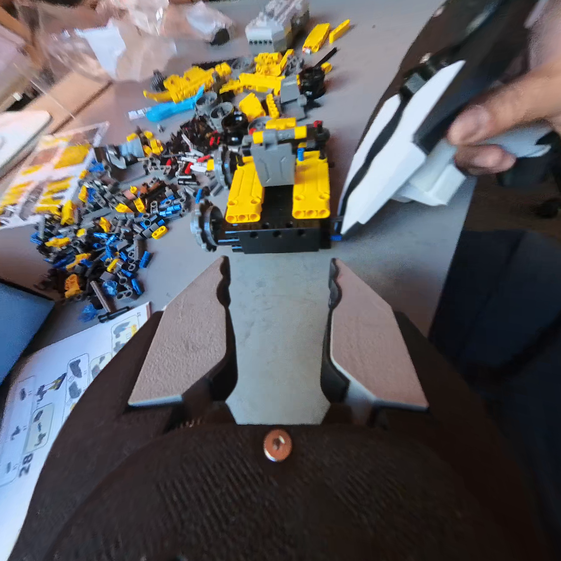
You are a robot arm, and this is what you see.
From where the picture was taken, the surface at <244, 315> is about 18.1 cm away.
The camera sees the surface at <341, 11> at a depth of 36.7 cm.
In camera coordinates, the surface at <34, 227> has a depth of 27.4 cm.
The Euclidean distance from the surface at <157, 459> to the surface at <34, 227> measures 35.9 cm.
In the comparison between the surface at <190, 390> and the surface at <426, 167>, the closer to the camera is the surface at <190, 390>.
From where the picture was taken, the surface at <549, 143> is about 15.2 cm away.
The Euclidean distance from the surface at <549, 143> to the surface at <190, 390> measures 24.6 cm.
